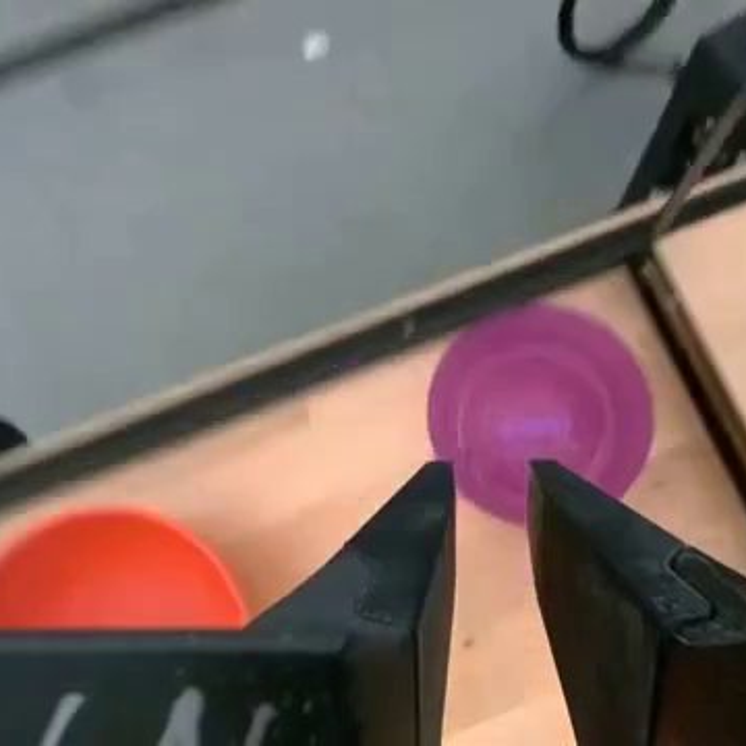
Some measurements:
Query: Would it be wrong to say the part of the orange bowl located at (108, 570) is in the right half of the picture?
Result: yes
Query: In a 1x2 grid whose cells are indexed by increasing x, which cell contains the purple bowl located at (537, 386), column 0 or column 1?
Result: column 1
